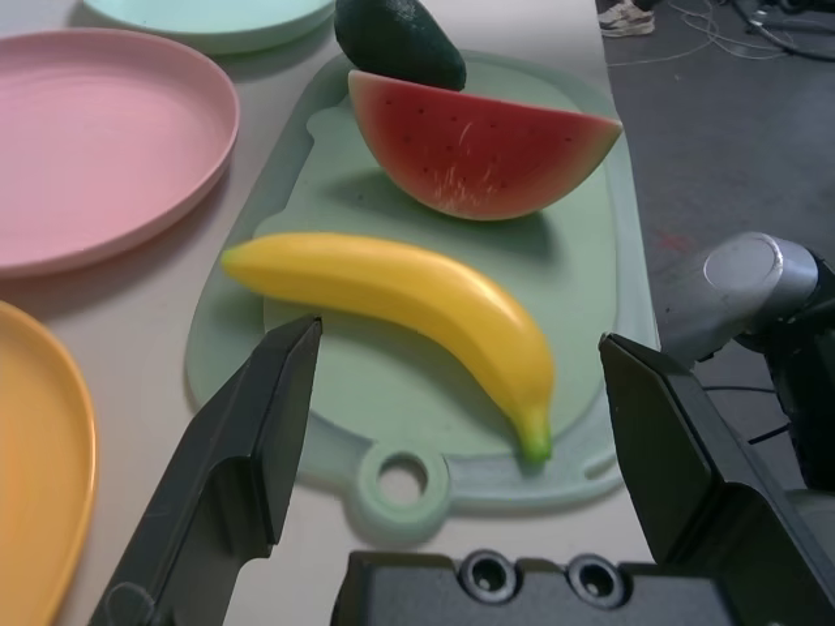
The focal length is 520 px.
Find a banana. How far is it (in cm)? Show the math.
Location: (406, 294)
Opposite edges: (286, 234), (552, 394)
Size in the image = sqrt((552 - 286)**2 + (394 - 234)**2) = 310 px
Actual size ~ 14.1 cm
Depth = focal length * actual size / size in the image = 520 * 14.1 / 310 = 23.7 cm
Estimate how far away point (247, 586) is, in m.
0.189
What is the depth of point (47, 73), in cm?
33.0
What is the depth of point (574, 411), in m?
0.237
